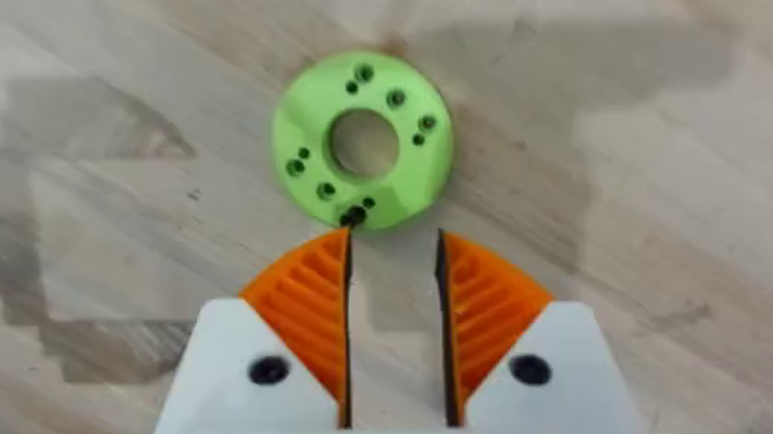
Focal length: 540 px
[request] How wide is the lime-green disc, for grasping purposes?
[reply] 8.6 cm.
